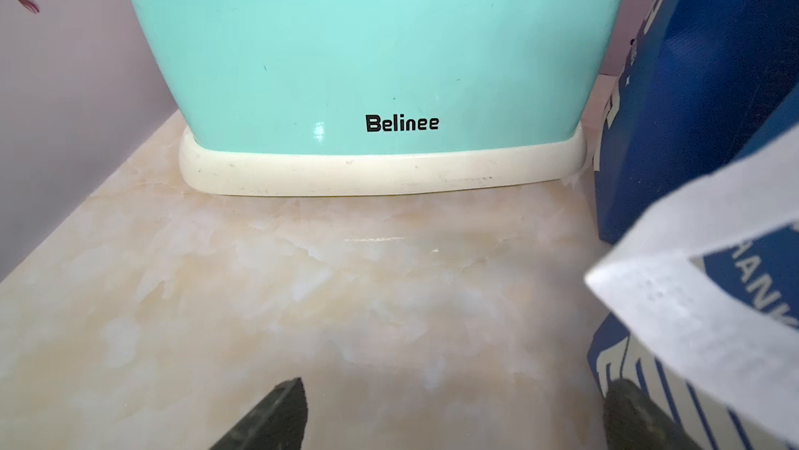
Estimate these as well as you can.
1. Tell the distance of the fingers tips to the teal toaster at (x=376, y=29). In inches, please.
about 5.9 inches
